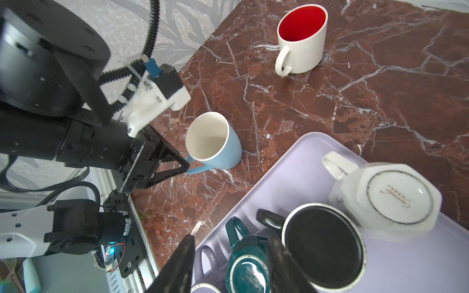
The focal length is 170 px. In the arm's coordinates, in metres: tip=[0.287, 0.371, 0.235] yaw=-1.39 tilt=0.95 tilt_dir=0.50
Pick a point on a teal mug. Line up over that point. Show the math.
Teal mug: pixel (246, 274)
Where the gripper would land: (278, 230)
Offset right in the picture ≈ -0.024 m
Offset up in the picture ≈ -0.038 m
Picture right, in the arm's axes = (cos(yaw), sin(yaw)) = (cos(-1.39), sin(-1.39)) = (0.180, -0.984)
Picture up, in the arm's axes = (-sin(yaw), cos(yaw)) = (0.984, 0.180)
Move = offset right · picture right + offset up · picture up = -0.024 · (0.180, -0.984) + (-0.038) · (0.984, 0.180) = (-0.042, 0.017) m
Goal = tip + move = (0.287, 0.371) + (-0.042, 0.017) = (0.245, 0.388) m
Length of the move = √((-0.042)² + 0.017²) = 0.045 m
Already lined up (within 0.02 m)? 0.045 ≥ 0.02, so no
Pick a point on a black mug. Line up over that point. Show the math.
Black mug: pixel (321, 237)
Where the gripper would land: (278, 230)
Offset right in the picture ≈ 0.057 m
Offset up in the picture ≈ -0.003 m
Picture right, in the arm's axes = (cos(yaw), sin(yaw)) = (cos(-1.39), sin(-1.39)) = (0.180, -0.984)
Picture up, in the arm's axes = (-sin(yaw), cos(yaw)) = (0.984, 0.180)
Move = offset right · picture right + offset up · picture up = 0.057 · (0.180, -0.984) + (-0.003) · (0.984, 0.180) = (0.007, -0.057) m
Goal = tip + move = (0.287, 0.371) + (0.007, -0.057) = (0.294, 0.314) m
Length of the move = √(0.007² + (-0.057)²) = 0.057 m
Already lined up (within 0.02 m)? 0.057 ≥ 0.02, so no
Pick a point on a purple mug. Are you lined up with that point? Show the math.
Purple mug: pixel (209, 281)
Where the gripper would land: (278, 230)
Offset right in the picture ≈ -0.086 m
Offset up in the picture ≈ -0.057 m
Picture right, in the arm's axes = (cos(yaw), sin(yaw)) = (cos(-1.39), sin(-1.39)) = (0.180, -0.984)
Picture up, in the arm's axes = (-sin(yaw), cos(yaw)) = (0.984, 0.180)
Move = offset right · picture right + offset up · picture up = -0.086 · (0.180, -0.984) + (-0.057) · (0.984, 0.180) = (-0.072, 0.074) m
Goal = tip + move = (0.287, 0.371) + (-0.072, 0.074) = (0.215, 0.445) m
Length of the move = √((-0.072)² + 0.074²) = 0.103 m
Lined up (within 0.02 m)? 0.103 ≥ 0.02, so no
